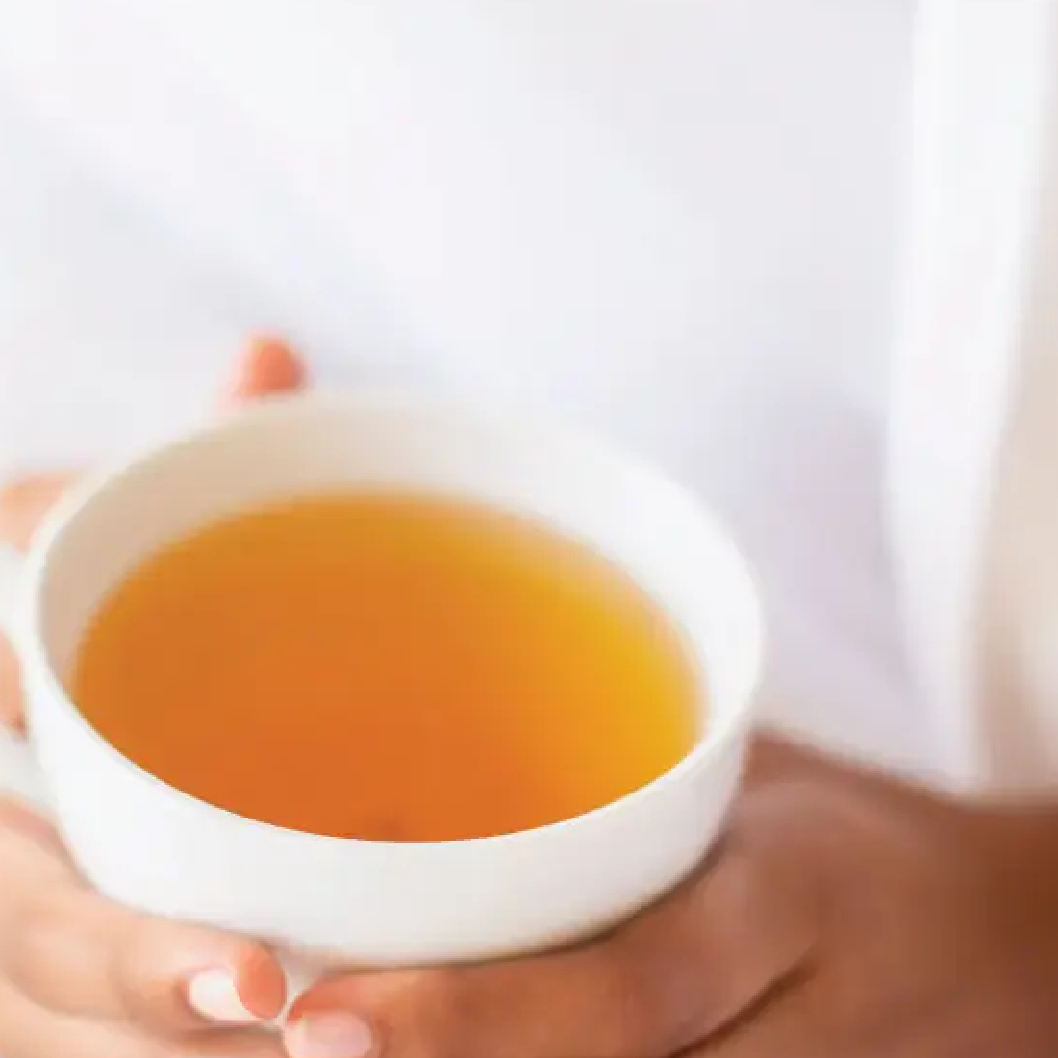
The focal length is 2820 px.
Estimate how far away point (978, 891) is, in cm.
43.5
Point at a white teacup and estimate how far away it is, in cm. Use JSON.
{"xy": [262, 856], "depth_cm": 33.1}
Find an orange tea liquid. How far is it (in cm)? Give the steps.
Location: (387, 670)
Endpoints: (81, 649), (697, 689)
Size in the image = sqrt((697 - 81)**2 + (689 - 649)**2) = 617 px
Real size ~ 8.7 cm
Distance from the camera = focal length * real size / size in the image = 2820 * 8.7 / 617 = 39.8 cm
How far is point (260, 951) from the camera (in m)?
0.341
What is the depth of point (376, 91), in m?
0.470
